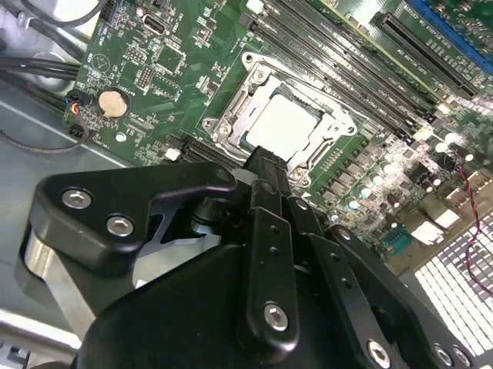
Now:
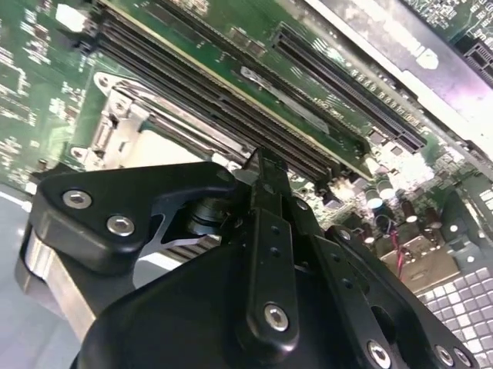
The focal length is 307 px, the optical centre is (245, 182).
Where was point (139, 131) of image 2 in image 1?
[270, 97]
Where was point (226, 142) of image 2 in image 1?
[333, 104]
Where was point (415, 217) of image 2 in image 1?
[472, 157]
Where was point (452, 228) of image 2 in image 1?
out of view
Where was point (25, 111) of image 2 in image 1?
[173, 89]
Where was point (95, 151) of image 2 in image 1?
[228, 119]
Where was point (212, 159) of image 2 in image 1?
[322, 118]
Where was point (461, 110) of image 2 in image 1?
out of view
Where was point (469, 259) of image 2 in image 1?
out of view
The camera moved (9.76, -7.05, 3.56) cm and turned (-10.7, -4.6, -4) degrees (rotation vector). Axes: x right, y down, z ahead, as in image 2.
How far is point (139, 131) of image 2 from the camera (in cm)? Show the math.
Match in image 1: (270, 97)
Lens distortion: small
With the camera's turn undone = (270, 97) rotated by (10.7, 4.6, 4) degrees = (306, 33)
Shift in x = 306 - 139 = 167 px
Pixels from centre = 306 - 245 = 61 px
Depth = (focal length × move right - pixels from centre × move ahead) / shift = (307 × 9.76 - 61 × 3.56) / 167 = (2996.32 - 217.16) / 167 = 2779.16 / 167 = 16.6 cm
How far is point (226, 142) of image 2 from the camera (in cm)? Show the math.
Match in image 1: (333, 104)
Lens distortion: small
With the camera's turn undone = (333, 104) rotated by (10.7, 4.6, 4) degrees = (375, 44)
Shift in x = 375 - 226 = 149 px
Pixels from centre = 375 - 245 = 130 px
Depth = (focal length × move right - pixels from centre × move ahead) / shift = (307 × 9.76 - 130 × 3.56) / 149 = (2996.32 - 462.8) / 149 = 2533.52 / 149 = 17.0 cm
